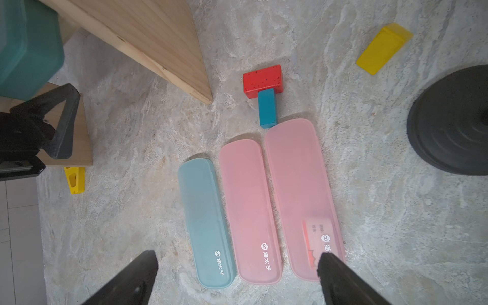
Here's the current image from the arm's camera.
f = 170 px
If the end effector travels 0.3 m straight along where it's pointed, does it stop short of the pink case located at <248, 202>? nope
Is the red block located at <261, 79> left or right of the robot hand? Easy: right.
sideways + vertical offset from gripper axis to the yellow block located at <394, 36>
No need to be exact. You'd go 0.18 m to the right and 0.12 m up.
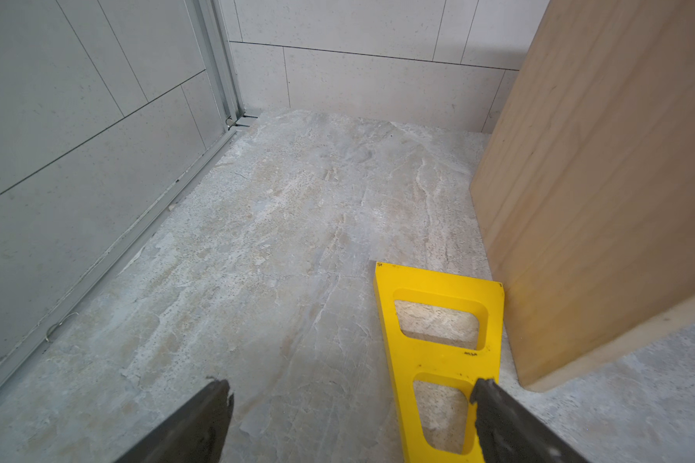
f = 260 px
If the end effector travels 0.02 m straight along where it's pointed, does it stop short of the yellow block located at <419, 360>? yep
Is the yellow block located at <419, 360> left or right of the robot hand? Easy: right.
